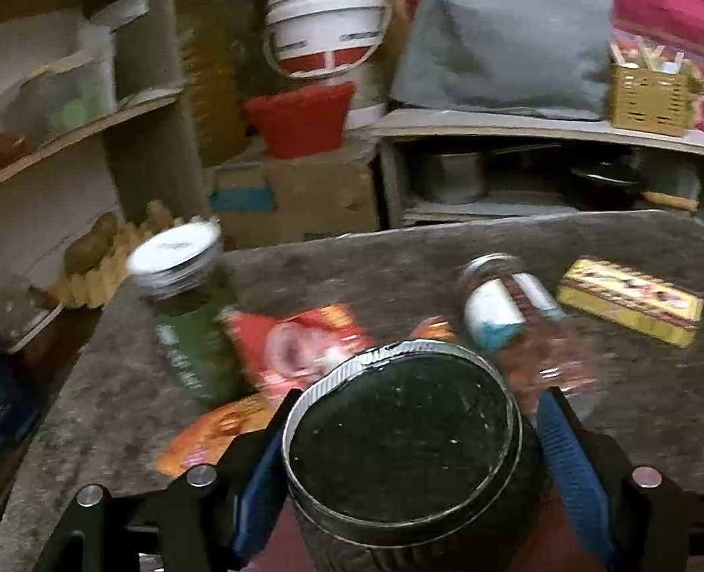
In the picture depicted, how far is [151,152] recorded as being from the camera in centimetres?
75.5

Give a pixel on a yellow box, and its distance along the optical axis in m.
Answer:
(629,301), 0.271 m

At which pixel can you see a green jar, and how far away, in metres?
(189, 321), 0.229 metres

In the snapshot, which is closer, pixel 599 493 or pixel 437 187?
pixel 599 493

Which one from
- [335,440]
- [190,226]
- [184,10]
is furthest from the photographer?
[184,10]

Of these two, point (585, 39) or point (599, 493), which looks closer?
point (599, 493)

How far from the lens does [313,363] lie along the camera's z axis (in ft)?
0.828

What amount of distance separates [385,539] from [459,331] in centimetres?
25.1

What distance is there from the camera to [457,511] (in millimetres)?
75

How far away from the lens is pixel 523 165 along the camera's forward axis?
957 millimetres

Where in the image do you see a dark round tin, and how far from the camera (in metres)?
[406,468], 0.091 metres

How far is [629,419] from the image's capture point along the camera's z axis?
0.677ft

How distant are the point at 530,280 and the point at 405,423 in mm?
208

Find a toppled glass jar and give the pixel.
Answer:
(516,328)

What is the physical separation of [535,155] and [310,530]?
41.82 inches

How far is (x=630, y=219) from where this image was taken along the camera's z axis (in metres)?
0.407

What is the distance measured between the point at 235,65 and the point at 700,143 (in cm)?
107.3

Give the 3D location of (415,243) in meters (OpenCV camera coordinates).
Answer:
(0.065, -0.045, 0.421)

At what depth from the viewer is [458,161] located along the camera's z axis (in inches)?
33.01

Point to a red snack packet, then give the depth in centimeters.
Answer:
(296, 345), 25.3 centimeters

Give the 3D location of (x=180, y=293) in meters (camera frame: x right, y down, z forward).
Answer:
(-0.098, 0.004, 0.220)

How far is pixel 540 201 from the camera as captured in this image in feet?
2.786
